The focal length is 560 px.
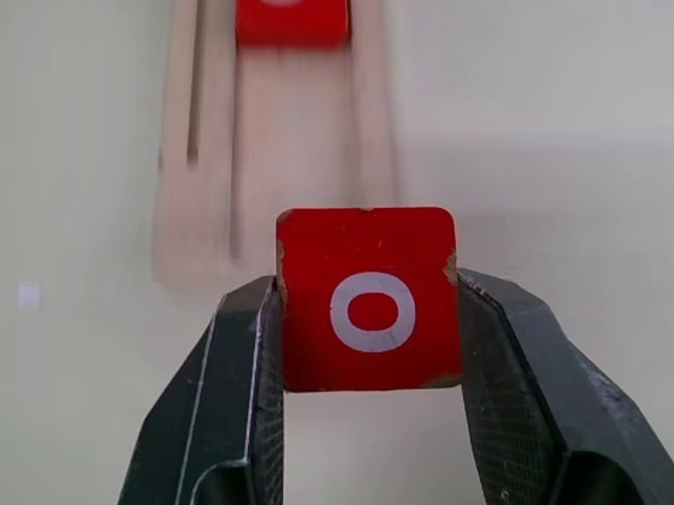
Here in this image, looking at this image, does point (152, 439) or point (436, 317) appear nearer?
point (152, 439)

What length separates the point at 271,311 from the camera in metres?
0.088

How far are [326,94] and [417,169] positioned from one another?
3.3cm

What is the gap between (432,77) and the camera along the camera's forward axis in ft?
0.538

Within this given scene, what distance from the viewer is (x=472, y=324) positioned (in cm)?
9.0

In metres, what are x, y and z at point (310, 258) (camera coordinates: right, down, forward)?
(-0.005, 0.001, 0.101)

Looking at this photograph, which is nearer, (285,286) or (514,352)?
(514,352)

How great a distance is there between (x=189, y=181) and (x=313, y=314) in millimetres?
65

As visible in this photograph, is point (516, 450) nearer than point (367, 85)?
Yes

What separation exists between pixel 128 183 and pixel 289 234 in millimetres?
65

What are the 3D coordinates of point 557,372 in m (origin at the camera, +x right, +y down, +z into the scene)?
(0.026, 0.014, 0.066)

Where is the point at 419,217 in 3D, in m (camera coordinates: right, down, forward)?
(0.015, -0.006, 0.102)

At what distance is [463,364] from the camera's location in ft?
0.311

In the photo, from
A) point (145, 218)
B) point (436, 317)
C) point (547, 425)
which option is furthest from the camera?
point (145, 218)

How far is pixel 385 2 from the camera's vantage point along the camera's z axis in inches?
6.72

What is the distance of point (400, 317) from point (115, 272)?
76mm

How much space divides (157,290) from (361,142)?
6.7 centimetres

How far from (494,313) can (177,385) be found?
0.044 metres

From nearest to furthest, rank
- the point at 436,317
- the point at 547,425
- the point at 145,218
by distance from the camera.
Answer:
the point at 547,425, the point at 436,317, the point at 145,218

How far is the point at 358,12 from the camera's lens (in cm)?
16.8

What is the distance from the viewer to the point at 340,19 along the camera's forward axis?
0.534ft

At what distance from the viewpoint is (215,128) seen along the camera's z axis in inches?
5.93

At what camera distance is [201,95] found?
0.153m
